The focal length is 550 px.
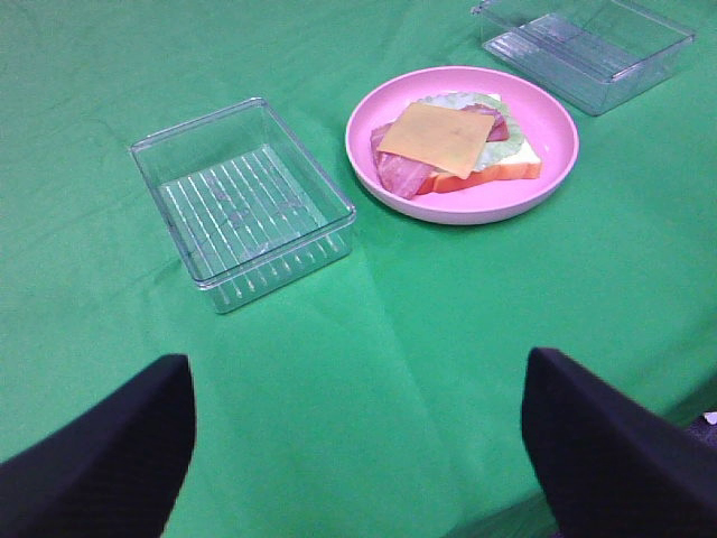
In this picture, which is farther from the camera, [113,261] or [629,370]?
[113,261]

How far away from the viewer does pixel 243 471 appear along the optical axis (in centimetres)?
35.2

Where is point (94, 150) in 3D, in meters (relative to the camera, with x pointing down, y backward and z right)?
(-0.097, -0.574, -0.269)

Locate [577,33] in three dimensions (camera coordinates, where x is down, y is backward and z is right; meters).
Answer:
(-0.252, -0.665, 0.264)

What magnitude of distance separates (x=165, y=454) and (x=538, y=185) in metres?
0.448

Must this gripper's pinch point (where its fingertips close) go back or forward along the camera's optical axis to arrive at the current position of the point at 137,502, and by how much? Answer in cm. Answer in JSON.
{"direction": "back", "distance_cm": 2.9}

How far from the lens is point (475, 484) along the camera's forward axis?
33.9cm

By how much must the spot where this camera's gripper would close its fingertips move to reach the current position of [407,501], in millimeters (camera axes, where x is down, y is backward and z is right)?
(123, -214, 31)

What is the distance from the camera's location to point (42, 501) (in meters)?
0.067

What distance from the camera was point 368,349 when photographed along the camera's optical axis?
0.403 m

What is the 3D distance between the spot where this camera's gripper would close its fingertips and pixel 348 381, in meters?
0.275

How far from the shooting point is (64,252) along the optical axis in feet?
1.585

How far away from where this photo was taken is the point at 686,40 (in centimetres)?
55.8

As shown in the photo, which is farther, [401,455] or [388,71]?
[388,71]

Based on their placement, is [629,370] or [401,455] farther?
[629,370]

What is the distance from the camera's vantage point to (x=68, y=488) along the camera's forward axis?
0.071 meters

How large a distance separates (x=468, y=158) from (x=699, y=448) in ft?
1.406

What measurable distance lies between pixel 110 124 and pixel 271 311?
319 mm

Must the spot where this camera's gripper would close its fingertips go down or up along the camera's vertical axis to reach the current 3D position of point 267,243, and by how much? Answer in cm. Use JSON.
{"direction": "up", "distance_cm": 3.2}

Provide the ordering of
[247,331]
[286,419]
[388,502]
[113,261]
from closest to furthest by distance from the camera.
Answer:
[388,502] → [286,419] → [247,331] → [113,261]

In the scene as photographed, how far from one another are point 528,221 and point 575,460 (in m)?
0.398

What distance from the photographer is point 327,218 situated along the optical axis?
0.483 m

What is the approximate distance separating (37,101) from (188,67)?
17.3 centimetres

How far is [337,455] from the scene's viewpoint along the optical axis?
13.99 inches

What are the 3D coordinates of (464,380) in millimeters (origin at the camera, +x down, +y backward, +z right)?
(94, -384, 75)

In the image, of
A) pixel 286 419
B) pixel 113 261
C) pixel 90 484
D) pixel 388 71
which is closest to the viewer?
pixel 90 484

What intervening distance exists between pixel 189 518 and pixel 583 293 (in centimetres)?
31.5
